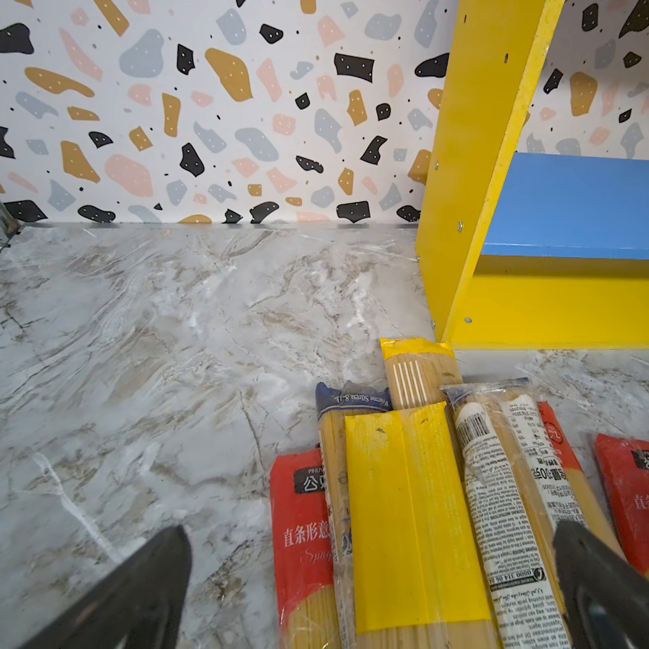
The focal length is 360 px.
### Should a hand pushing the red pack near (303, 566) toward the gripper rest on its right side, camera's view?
no

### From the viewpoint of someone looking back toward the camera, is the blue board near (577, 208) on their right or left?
left

